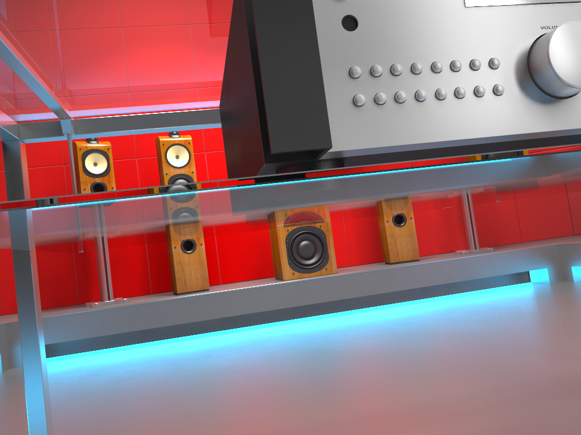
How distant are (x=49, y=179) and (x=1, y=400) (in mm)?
1968

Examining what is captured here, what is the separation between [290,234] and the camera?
322cm

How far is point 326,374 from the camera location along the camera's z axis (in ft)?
5.66

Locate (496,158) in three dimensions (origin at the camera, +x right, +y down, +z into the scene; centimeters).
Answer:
(12, -4, 30)

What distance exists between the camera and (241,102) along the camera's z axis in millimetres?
419

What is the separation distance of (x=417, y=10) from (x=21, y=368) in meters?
2.94

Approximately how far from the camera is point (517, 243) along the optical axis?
4.11 meters

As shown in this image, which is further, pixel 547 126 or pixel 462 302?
pixel 462 302

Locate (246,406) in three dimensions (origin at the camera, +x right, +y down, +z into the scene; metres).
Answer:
(-0.13, 0.55, 1.47)

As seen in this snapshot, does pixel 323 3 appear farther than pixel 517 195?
No

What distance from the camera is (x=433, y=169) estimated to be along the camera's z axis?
31cm

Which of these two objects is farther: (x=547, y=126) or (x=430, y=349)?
(x=430, y=349)

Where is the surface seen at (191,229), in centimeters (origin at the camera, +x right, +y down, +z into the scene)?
(-11, 1, 57)

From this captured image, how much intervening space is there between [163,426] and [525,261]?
8.88 feet

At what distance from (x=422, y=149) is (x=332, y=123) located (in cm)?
8

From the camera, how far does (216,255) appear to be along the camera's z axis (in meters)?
3.73

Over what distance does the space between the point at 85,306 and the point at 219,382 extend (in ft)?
5.61

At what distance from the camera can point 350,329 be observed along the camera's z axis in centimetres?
255

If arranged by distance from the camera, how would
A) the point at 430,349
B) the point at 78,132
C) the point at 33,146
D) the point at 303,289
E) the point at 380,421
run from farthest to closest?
1. the point at 33,146
2. the point at 303,289
3. the point at 430,349
4. the point at 380,421
5. the point at 78,132

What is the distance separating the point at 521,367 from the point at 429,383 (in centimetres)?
29

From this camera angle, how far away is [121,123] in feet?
2.52

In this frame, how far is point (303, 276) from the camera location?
321cm

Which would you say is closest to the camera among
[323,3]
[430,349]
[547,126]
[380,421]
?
[323,3]
